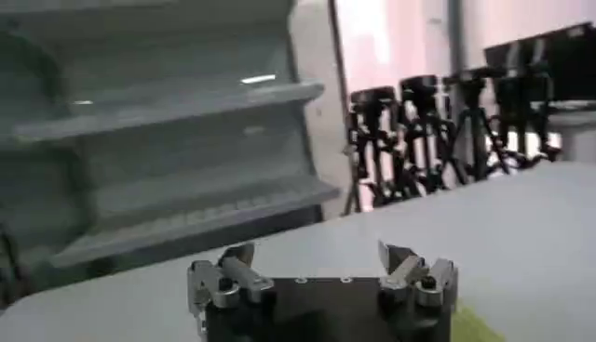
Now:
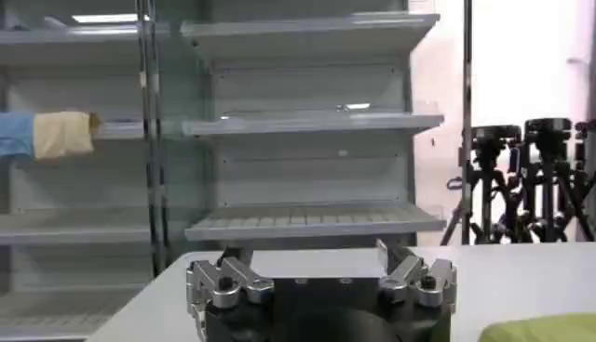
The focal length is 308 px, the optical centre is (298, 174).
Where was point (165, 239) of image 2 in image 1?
[15, 274]
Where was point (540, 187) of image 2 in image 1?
[418, 140]
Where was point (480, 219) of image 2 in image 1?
[374, 180]
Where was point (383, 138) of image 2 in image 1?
[274, 113]
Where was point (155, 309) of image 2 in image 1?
out of view
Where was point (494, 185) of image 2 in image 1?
[382, 145]
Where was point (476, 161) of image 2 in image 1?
[364, 124]
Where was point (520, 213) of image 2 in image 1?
[406, 167]
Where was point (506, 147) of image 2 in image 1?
[384, 107]
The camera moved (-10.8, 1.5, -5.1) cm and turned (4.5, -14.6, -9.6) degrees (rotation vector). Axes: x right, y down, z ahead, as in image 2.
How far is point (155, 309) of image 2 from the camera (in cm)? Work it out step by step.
Same point in image 1: out of view, so can't triangulate
Estimated depth: about 41.8 cm
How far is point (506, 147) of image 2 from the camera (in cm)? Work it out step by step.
Same point in image 1: (384, 107)
Lens distortion: small
Without the rotation = (384, 107) rotated by (-4.5, 14.6, 9.6) degrees = (485, 149)
Shift in x = 485 - 506 = -21 px
Pixels from centre = 485 - 298 = 187 px
Depth = (focal length * move right - pixels from centre * move ahead) / shift = (308 * (-10.8) - 187 * (-5.1)) / (-21) = (-3326.4 - (-953.7)) / (-21) = -2372.7 / (-21) = 113.0 cm
